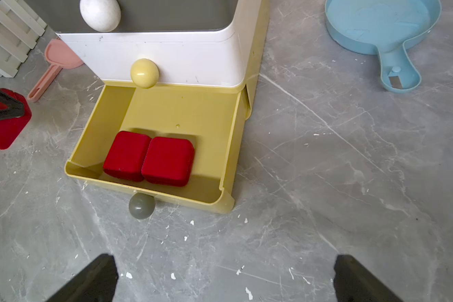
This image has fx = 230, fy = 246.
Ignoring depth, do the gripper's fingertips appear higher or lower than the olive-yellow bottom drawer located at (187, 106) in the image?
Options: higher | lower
lower
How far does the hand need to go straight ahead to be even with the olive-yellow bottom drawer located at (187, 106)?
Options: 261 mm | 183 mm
261 mm
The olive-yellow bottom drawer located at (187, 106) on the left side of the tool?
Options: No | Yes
Yes
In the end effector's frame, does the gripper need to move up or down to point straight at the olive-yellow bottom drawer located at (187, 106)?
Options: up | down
down
